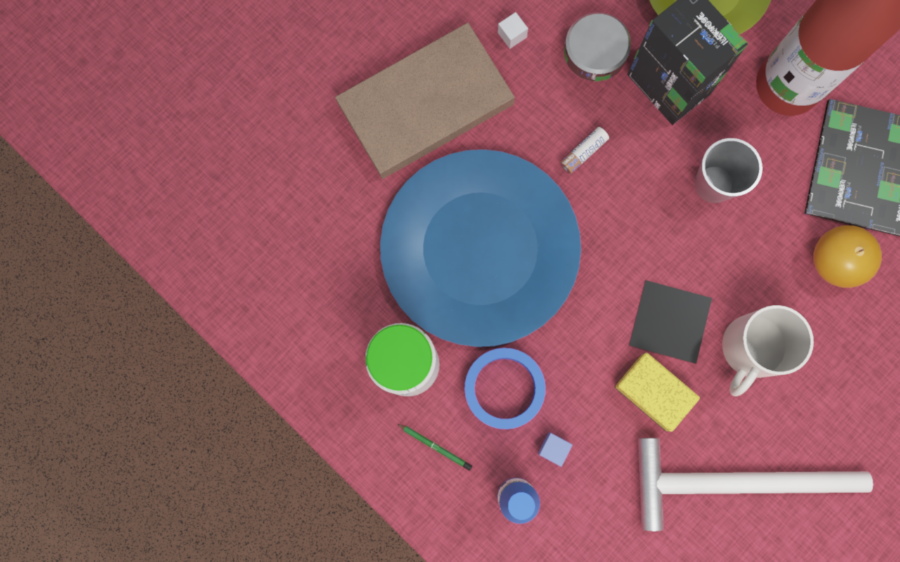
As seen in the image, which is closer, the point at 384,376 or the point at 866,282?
the point at 384,376

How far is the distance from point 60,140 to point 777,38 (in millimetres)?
972

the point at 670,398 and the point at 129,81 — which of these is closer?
the point at 670,398

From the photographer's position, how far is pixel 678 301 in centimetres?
114.4

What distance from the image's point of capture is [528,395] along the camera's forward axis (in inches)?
44.61

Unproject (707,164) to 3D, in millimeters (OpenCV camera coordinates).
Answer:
(333, -150, 1154)

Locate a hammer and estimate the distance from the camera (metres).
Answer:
[730,483], 1.086 metres

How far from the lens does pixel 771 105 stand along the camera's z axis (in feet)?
3.846

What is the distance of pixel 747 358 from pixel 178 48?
2.766ft

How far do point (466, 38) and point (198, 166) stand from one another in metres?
0.394

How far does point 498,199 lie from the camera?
116.8cm

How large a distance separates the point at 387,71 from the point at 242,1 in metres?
0.234

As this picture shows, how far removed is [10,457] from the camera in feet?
6.603

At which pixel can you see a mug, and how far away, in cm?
(767, 344), 113.2 cm

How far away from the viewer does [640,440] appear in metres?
1.102

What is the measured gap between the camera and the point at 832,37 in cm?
96.8

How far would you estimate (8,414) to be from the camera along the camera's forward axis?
2027 mm

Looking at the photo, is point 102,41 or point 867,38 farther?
point 102,41

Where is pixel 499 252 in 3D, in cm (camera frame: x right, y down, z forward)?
(6.4, -3.7, 115.7)
